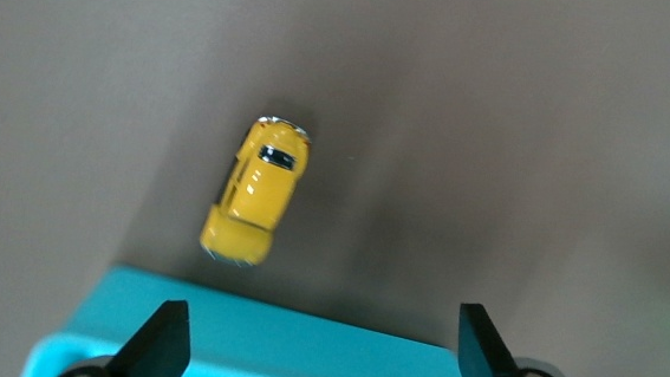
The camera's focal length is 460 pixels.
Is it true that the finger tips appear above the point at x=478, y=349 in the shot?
Yes
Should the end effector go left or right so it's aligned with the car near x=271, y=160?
Left
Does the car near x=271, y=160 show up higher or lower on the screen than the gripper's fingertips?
Higher
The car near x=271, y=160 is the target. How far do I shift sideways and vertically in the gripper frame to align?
Left by 0.042 metres; up by 0.038 metres
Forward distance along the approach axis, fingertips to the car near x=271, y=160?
Around 0.127 metres
